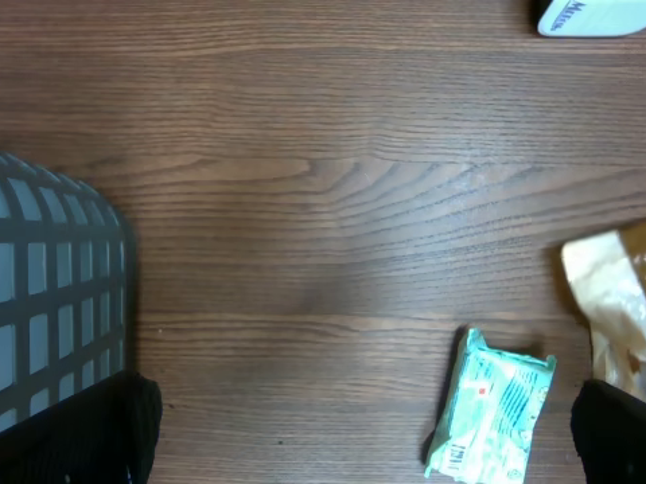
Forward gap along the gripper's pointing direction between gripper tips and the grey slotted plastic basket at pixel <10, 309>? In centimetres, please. Still 7.9 cm.
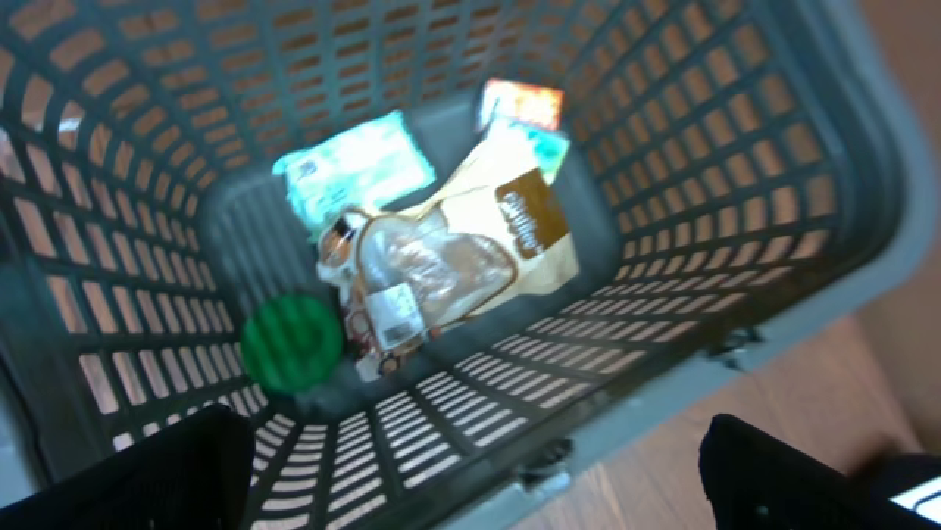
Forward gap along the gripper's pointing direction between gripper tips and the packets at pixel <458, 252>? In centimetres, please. Still 28.9 cm.
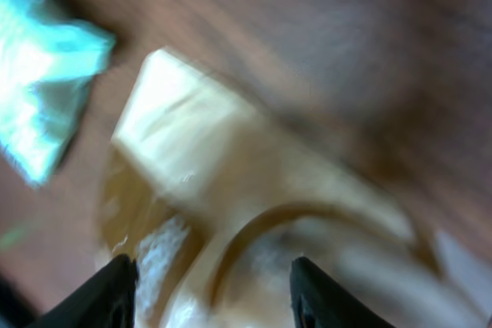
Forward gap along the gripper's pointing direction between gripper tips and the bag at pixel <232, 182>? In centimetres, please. Still 3.2 cm.
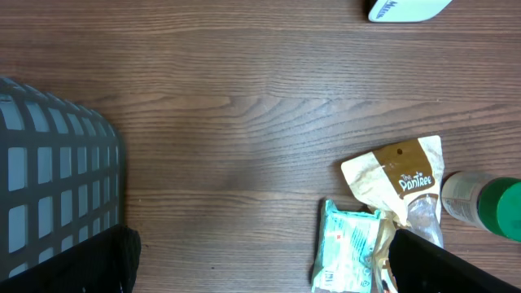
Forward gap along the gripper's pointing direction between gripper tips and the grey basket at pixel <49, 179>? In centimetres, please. Still 8.3 cm.
